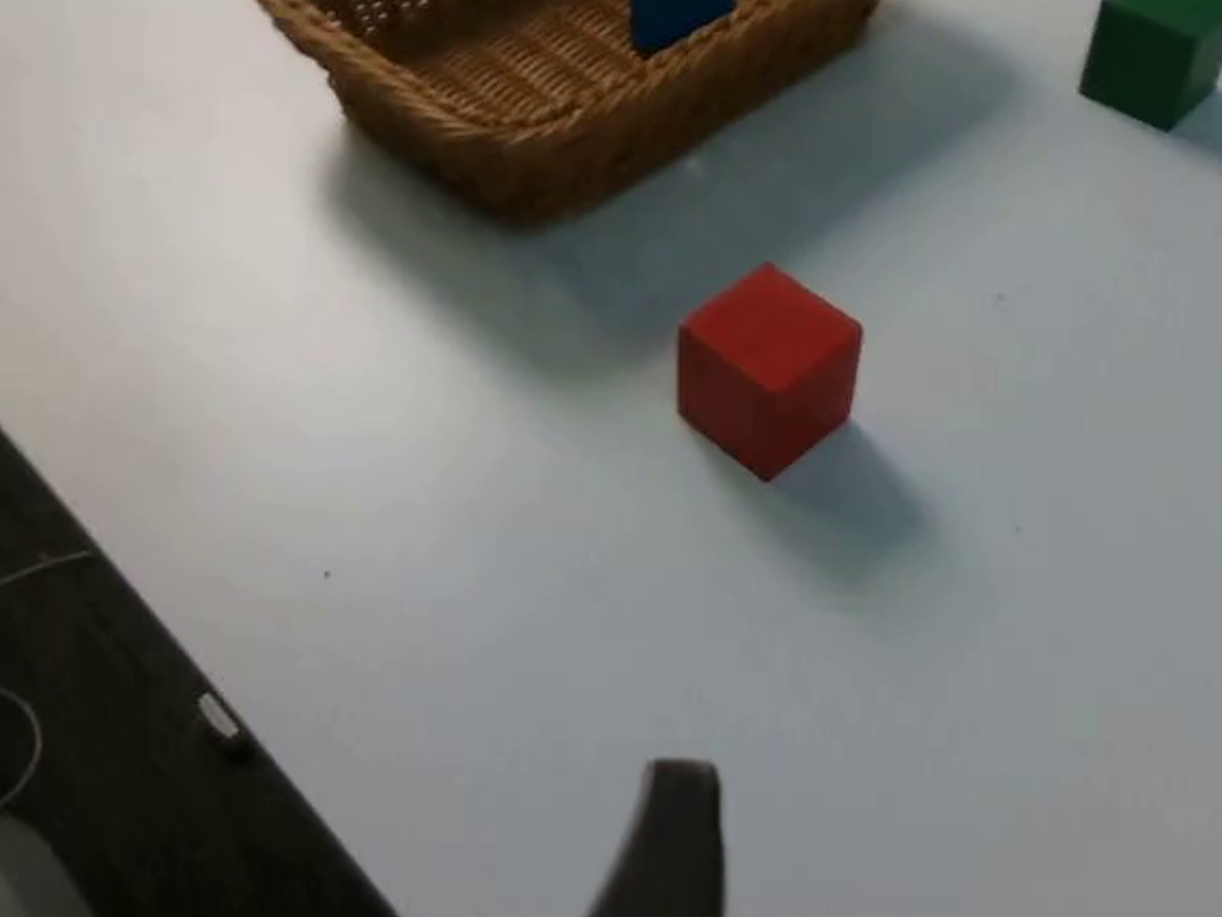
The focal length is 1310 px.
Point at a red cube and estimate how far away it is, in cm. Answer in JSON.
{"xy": [766, 369], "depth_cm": 46.4}
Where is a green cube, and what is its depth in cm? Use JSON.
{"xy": [1164, 39], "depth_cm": 59.8}
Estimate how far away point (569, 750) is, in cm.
42.9
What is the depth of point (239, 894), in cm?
124.3
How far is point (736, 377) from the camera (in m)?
0.469
